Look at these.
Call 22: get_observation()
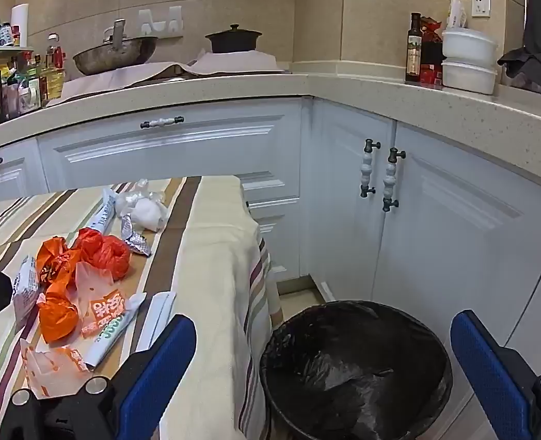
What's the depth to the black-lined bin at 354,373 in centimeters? 48
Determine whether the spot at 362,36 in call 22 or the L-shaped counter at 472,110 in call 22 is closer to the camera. L-shaped counter at 472,110 in call 22
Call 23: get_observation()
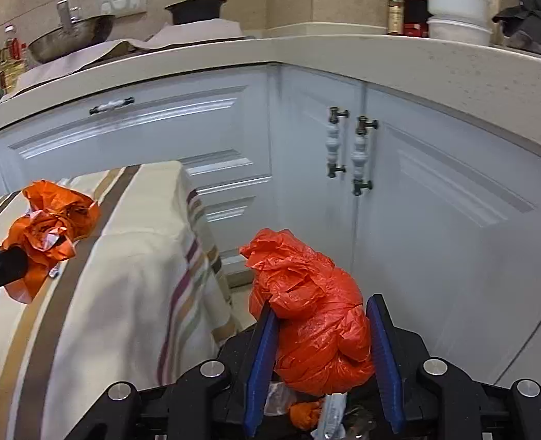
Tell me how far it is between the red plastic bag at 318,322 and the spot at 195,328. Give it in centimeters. 26
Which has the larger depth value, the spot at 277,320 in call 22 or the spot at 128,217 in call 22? spot at 277,320 in call 22
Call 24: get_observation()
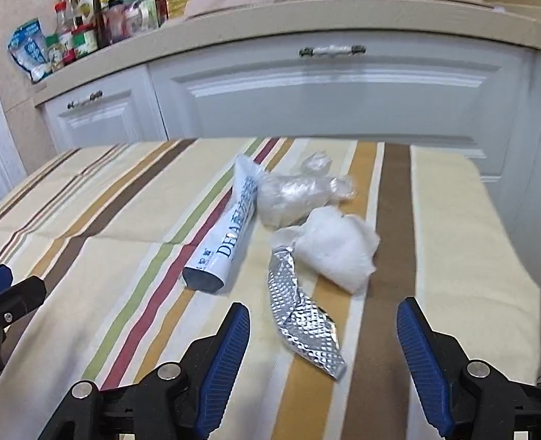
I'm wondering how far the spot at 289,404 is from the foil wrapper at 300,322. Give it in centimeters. 4
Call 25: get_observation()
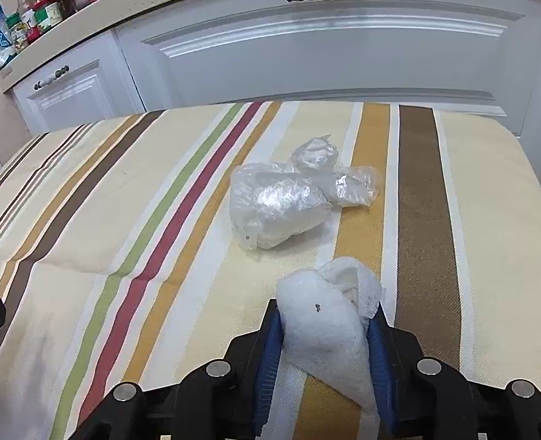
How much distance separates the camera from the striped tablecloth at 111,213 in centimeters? 23
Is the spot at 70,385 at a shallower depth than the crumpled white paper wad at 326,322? no
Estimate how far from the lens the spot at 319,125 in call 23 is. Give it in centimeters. 58
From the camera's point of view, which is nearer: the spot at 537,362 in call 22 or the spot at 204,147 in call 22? spot at 537,362 in call 22
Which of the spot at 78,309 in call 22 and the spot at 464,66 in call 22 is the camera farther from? spot at 464,66 in call 22
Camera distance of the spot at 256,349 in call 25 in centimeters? 9
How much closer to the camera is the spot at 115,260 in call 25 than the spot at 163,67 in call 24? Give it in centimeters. 40
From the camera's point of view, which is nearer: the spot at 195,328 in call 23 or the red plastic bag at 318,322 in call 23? red plastic bag at 318,322 in call 23
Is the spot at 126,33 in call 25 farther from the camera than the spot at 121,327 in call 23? yes
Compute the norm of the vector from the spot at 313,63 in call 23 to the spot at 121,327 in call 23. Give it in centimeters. 48
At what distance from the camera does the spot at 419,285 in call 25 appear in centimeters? 13
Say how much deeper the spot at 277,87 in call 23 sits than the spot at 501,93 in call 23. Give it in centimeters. 59
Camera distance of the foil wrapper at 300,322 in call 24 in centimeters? 16
